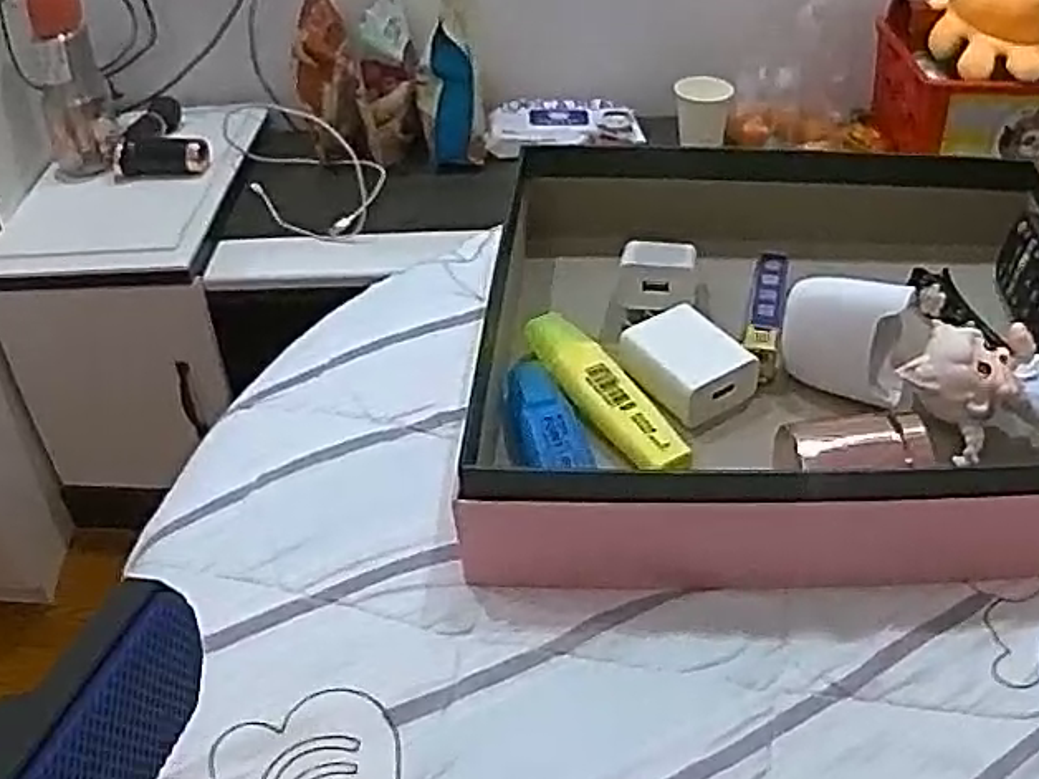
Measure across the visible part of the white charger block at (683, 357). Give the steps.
Real size ≈ 5.8 cm
Edges: (645, 319), (737, 411)
Size in pixels = √((737 - 645)² + (411 - 319)²) = 130 px
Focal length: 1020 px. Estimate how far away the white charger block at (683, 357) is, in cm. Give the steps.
Depth = focal length · real size / size in pixels = 1020 · 5.8 / 130 = 45.5 cm
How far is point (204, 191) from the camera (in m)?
1.16
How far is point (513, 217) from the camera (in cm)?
48.8
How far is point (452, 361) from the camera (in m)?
0.47
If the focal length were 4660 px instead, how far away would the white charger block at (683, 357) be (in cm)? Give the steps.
Depth = focal length · real size / size in pixels = 4660 · 5.8 / 130 = 207.9 cm
